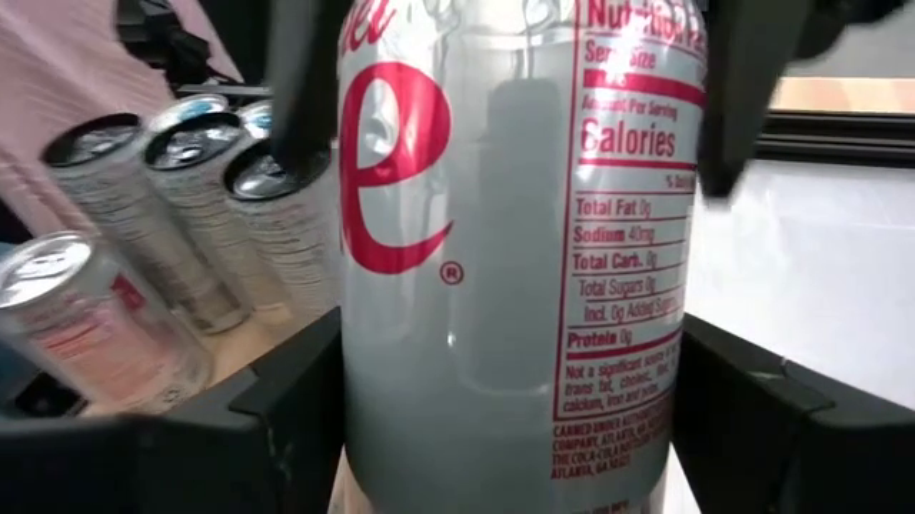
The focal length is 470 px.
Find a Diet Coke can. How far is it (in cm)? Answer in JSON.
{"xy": [522, 100], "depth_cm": 6.0}
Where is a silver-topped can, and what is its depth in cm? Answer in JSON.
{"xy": [280, 200], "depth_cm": 20.1}
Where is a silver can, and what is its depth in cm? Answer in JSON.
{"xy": [87, 321], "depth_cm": 23.5}
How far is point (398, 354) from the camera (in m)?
0.07
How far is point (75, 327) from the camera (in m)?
0.23
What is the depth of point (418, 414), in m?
0.07
